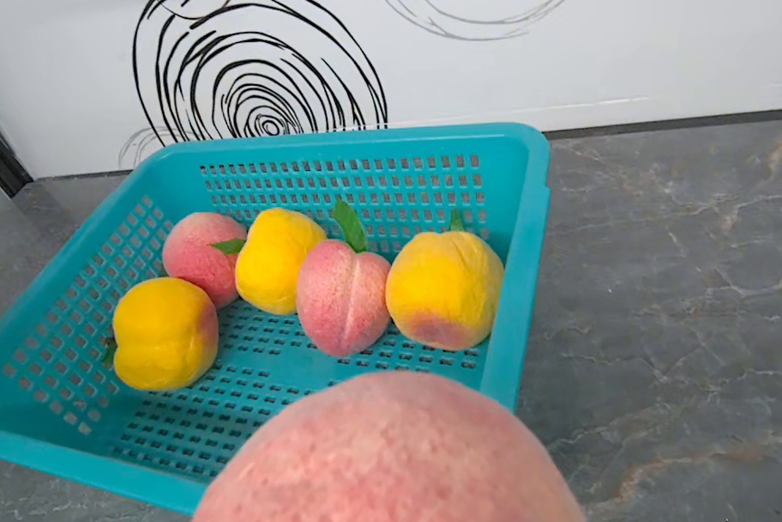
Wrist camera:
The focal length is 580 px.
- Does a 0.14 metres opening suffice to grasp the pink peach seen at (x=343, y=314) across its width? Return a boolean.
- true
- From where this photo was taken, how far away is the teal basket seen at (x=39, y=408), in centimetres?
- 39.8 centimetres
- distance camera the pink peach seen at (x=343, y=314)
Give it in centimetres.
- 37.8 centimetres
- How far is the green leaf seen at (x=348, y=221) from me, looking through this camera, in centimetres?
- 40.8 centimetres
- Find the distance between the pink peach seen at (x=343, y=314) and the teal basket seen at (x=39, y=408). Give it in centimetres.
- 22.2 centimetres
